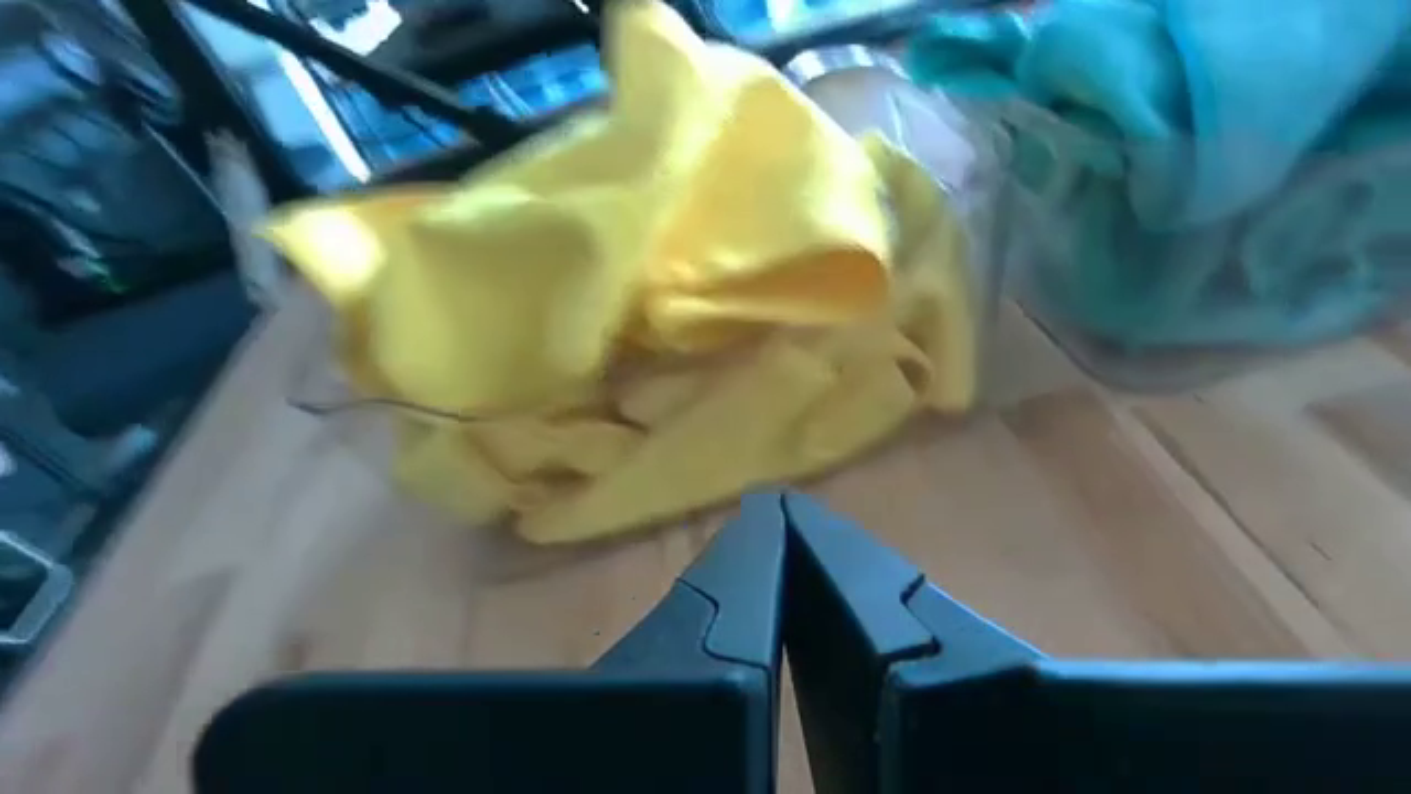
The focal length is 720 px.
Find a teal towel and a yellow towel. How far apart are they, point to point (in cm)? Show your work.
Teal towel: pixel (1207, 113), depth ≈ 20.9 cm
Yellow towel: pixel (673, 298), depth ≈ 22.1 cm
Difference in the image plane ≈ 16.7 cm
Depth difference = 22.1 − 20.9 = 1.2 cm
Straight-line distance = √(difference in the image plane² + depth difference²) = √(16.7² + 1.2²) = 16.7 cm
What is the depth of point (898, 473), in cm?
27.9
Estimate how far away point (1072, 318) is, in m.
0.31
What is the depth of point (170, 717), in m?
0.28
